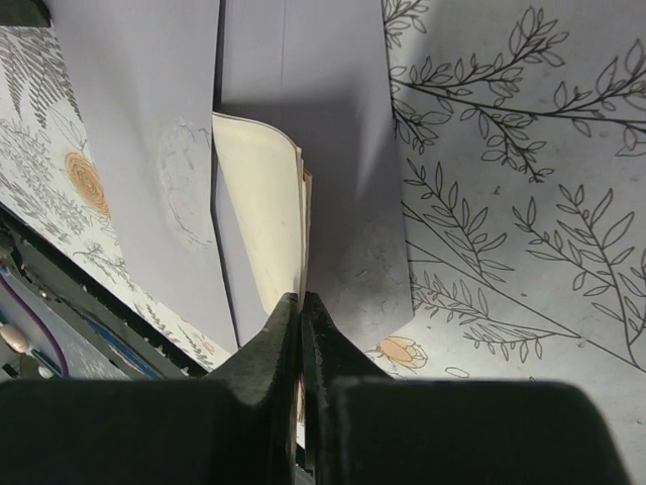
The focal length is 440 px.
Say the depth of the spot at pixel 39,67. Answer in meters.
0.191 meters.
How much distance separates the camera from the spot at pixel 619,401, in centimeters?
12.2 centimeters.
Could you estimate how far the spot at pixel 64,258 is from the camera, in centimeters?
34.8 centimeters.
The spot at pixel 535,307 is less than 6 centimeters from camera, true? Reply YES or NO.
NO.
